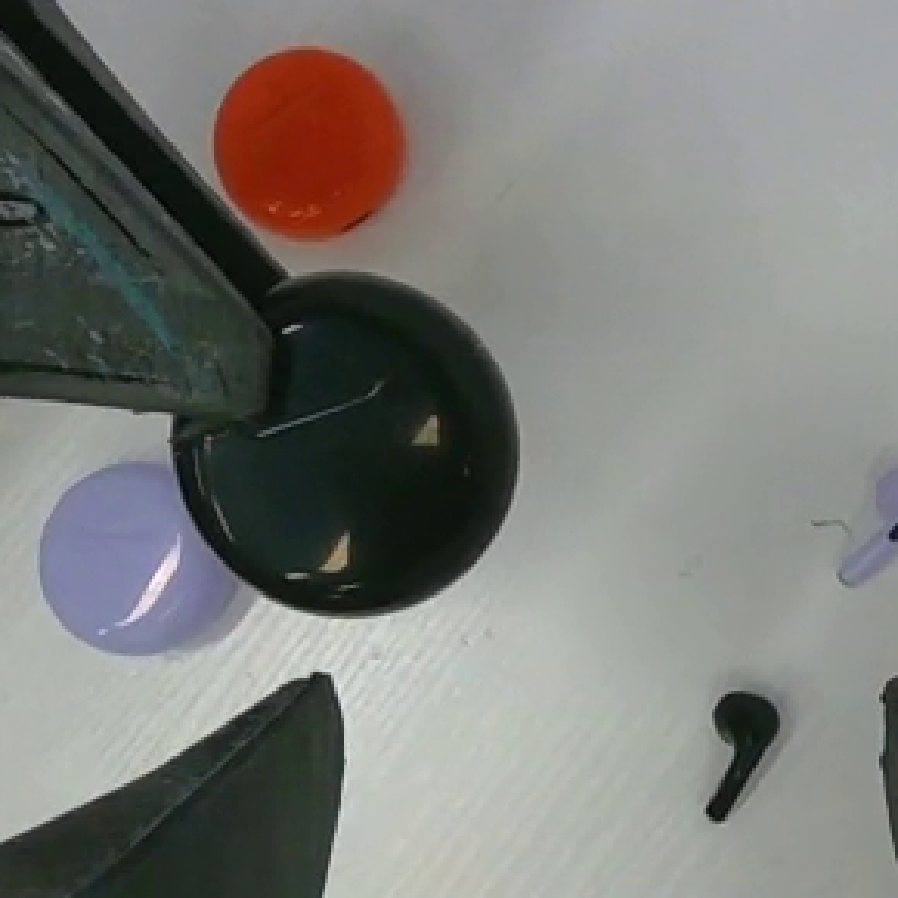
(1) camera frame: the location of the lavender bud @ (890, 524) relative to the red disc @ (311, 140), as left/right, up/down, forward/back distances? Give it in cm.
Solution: right: 14.3, then down: 9.7, then back: 1.1
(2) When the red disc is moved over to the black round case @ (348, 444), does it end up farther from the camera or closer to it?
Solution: closer
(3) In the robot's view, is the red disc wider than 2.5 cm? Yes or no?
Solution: Yes.
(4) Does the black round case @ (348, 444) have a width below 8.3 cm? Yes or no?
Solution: Yes.
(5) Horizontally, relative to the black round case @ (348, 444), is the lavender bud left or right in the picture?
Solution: right
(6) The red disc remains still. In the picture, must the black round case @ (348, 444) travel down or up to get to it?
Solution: up
